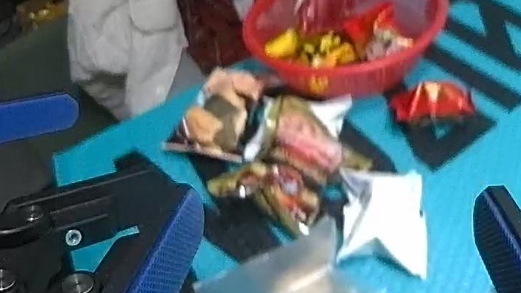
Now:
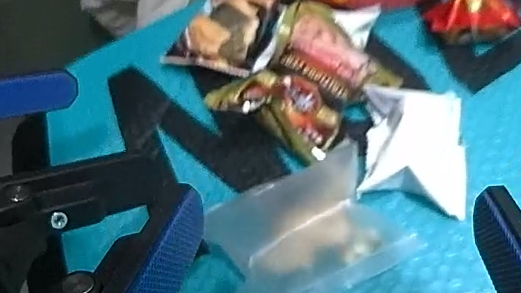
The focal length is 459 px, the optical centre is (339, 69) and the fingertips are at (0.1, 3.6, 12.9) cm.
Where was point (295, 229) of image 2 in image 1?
[288, 291]
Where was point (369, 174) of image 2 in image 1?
[346, 244]
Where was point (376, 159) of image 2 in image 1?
[351, 232]
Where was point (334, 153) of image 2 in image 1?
[317, 227]
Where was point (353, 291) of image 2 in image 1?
out of view
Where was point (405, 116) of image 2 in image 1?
[373, 195]
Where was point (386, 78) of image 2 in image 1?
[358, 161]
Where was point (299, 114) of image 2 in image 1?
[286, 197]
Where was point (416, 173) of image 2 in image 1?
[384, 243]
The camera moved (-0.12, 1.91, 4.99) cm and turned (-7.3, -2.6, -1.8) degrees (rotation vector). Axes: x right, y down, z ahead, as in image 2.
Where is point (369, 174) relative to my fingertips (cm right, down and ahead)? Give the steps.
Same point in image 1: (346, 244)
Lens distortion: small
Without the rotation = (346, 244) rotated by (7.3, 2.6, 1.8) degrees = (362, 180)
Shift in x = 362 - 369 = -7 px, too small to triangulate
Estimated depth ≈ 21.3 cm
Right of the camera = (x - centre x) * depth / focal length = (369 - 339) * 21.3 / 459 = 1.4 cm
Down from the camera = (y - centre y) * depth / focal length = (174 - 69) * 21.3 / 459 = 4.9 cm
From the fingertips = (right, down, depth) - fingertips = (1.4, 4.9, 21.3) - (0.1, 3.6, 12.9) = (1.3, 1.3, 8.4) cm
Between the fingers? no
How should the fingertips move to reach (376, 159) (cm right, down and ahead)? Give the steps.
Same point in image 1: (351, 232)
Lens distortion: too large to triangulate
Estimated depth ≈ 22.3 cm
Right of the camera = (x - centre x) * depth / focal length = (376 - 339) * 22.3 / 459 = 1.8 cm
Down from the camera = (y - centre y) * depth / focal length = (159 - 69) * 22.3 / 459 = 4.4 cm
From the fingertips = (right, down, depth) - fingertips = (1.8, 4.4, 22.3) - (0.1, 3.6, 12.9) = (1.7, 0.8, 9.4) cm
Between the fingers? no
